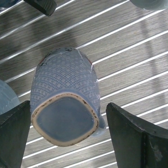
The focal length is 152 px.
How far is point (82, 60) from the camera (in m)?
0.13
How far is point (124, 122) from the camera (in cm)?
9.7
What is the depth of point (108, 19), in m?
0.20
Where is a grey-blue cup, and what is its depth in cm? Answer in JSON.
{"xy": [65, 101], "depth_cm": 10.2}
